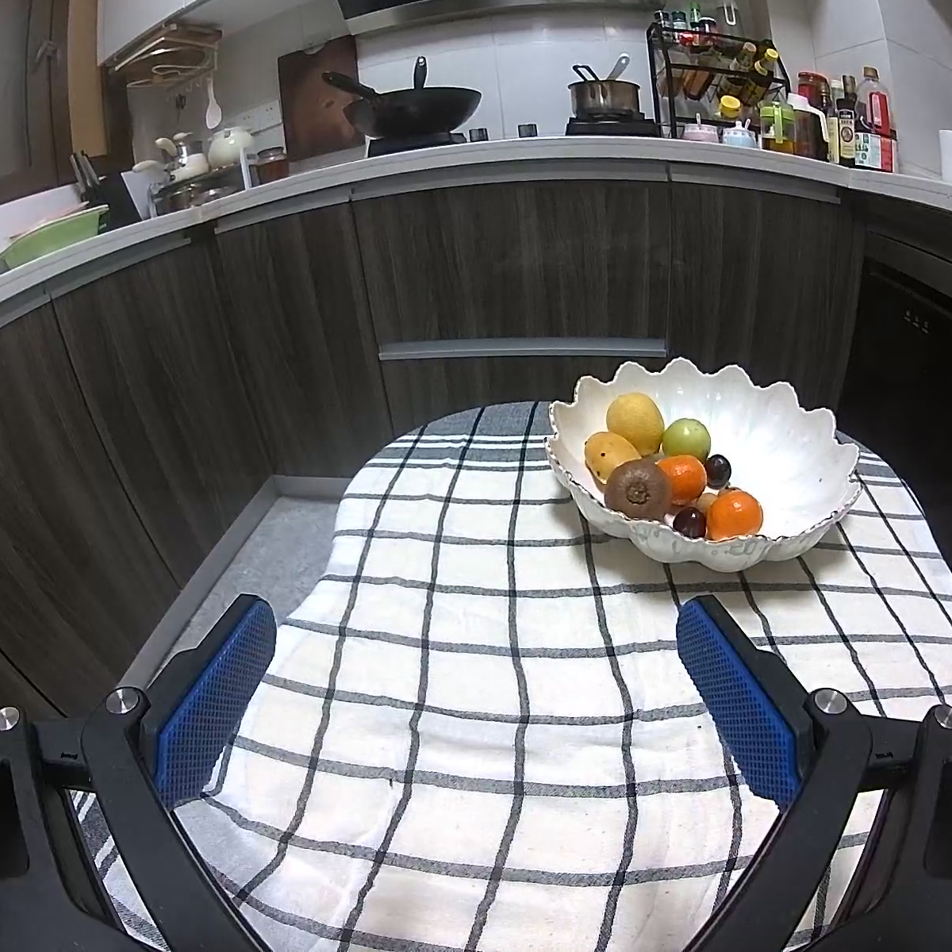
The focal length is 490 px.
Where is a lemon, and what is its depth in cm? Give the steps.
Location: (633, 416)
Opposite edges: (612, 401), (662, 439)
Span in pixels = √((662 - 612)² + (439 - 401)²) = 63 px
Real span ≈ 5.9 cm
Depth = focal length · real span / span in pixels = 490 · 5.9 / 63 = 45.9 cm
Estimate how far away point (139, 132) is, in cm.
110.8
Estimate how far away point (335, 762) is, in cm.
23.7
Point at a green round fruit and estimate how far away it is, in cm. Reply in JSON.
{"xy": [686, 434], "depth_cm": 41.3}
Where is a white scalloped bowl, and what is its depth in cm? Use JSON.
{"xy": [783, 452], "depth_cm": 41.5}
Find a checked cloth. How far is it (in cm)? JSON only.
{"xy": [474, 749], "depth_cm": 24.1}
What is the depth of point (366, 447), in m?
1.14
